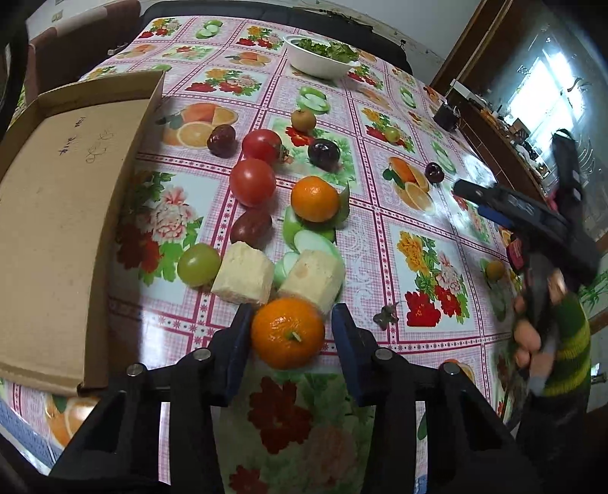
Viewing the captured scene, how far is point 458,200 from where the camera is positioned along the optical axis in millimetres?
272

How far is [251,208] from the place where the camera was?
0.163 meters

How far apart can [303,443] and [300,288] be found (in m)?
0.086

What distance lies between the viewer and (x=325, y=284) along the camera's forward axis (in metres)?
0.121

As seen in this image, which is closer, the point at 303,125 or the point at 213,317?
the point at 213,317

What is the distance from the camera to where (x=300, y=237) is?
163mm

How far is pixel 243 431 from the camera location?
8.9 cm

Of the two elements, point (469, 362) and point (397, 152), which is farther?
point (397, 152)

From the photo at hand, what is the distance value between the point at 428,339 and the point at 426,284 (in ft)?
0.157

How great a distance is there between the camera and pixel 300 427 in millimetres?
97

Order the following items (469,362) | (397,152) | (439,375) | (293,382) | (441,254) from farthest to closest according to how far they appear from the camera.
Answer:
(397,152)
(441,254)
(469,362)
(293,382)
(439,375)

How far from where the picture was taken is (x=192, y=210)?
0.148 metres

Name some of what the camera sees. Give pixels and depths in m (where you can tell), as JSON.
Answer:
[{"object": "shallow cardboard tray", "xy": [57, 213]}, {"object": "round orange mandarin", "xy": [288, 333], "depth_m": 0.096}]

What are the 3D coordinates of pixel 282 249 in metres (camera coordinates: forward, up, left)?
(0.154, 0.000, 0.006)

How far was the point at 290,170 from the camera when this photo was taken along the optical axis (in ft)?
0.639

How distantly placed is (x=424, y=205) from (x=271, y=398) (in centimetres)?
24.3

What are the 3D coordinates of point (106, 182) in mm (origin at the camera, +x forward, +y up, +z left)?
(131, 51, 140)

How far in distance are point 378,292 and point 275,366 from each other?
0.093m
